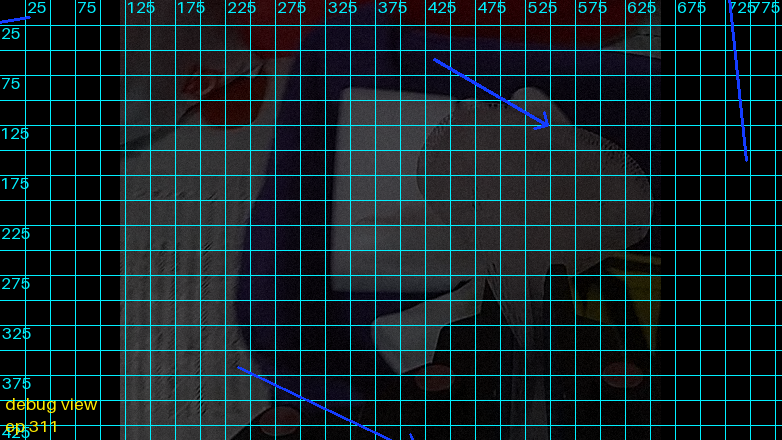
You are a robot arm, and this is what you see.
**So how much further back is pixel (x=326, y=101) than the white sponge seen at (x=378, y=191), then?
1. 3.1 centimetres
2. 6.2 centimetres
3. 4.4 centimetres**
1.

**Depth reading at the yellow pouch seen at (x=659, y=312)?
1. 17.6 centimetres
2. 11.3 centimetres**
1.

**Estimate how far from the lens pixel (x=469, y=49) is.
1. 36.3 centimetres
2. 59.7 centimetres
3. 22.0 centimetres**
3.

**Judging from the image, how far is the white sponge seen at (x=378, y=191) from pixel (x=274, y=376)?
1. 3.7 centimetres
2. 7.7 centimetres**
2.

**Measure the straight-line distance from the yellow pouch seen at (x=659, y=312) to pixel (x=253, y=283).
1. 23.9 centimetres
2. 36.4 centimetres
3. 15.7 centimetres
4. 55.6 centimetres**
3.

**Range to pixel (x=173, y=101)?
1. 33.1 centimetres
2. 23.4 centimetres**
2.

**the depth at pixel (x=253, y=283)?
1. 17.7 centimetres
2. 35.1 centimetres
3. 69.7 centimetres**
1.

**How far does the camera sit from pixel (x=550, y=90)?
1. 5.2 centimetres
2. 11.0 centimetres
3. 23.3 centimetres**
3.

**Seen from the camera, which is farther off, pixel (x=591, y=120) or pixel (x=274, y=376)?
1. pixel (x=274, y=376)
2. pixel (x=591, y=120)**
2.

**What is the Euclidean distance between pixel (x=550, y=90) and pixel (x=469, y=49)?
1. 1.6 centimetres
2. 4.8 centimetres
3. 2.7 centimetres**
2.

